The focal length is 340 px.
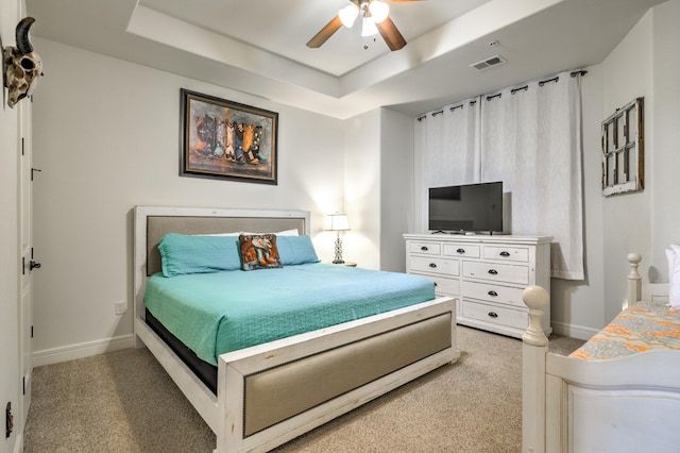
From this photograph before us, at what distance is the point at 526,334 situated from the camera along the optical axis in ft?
3.26

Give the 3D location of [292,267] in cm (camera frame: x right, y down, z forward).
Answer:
(-46, 40, 329)

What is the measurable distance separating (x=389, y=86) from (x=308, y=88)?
882 millimetres

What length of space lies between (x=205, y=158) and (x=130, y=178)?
2.31 ft

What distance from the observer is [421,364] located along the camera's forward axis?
2.28 m

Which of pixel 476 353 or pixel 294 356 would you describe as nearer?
pixel 294 356

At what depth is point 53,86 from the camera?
8.75ft

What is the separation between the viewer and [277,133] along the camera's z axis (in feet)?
13.1

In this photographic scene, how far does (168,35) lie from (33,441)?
9.39 feet

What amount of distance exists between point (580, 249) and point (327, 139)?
3.11 m

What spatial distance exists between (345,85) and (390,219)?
67.5 inches

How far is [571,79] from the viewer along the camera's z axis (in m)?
3.20

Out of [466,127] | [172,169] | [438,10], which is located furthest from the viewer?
[466,127]

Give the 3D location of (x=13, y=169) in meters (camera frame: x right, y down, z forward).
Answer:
(-1.40, -0.24, 1.44)

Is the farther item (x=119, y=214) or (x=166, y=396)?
(x=119, y=214)

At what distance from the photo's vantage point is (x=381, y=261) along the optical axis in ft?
13.9

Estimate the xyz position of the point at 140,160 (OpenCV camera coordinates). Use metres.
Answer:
(-1.82, -0.61, 3.06)

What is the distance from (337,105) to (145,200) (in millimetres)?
2440

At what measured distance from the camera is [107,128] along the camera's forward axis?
2896 mm

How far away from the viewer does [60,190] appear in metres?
2.68

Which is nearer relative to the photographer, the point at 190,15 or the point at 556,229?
the point at 190,15

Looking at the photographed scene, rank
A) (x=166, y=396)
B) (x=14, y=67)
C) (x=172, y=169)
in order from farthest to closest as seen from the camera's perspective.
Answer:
(x=172, y=169) → (x=166, y=396) → (x=14, y=67)

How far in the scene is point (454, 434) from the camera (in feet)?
5.61
